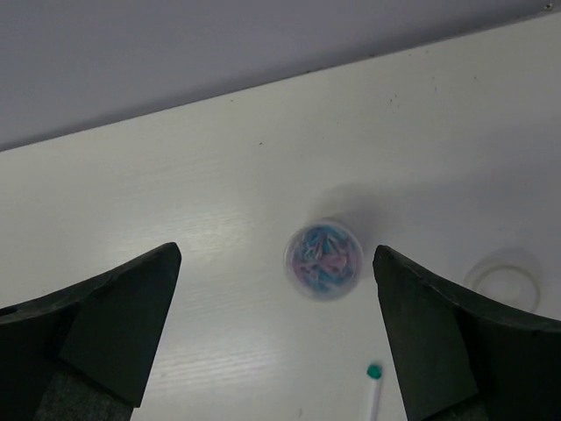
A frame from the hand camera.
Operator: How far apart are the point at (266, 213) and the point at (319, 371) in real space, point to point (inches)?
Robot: 5.8 in.
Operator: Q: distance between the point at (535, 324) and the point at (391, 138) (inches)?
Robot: 9.6 in.
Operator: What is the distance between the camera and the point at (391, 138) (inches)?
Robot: 11.4 in.
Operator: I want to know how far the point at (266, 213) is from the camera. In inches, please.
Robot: 12.1 in.
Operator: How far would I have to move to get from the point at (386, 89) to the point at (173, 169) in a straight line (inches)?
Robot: 8.0 in.
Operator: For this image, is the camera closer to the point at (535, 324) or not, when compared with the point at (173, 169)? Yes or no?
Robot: Yes.
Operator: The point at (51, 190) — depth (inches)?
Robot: 13.3 in.
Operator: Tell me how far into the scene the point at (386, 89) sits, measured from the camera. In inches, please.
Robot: 11.4 in.
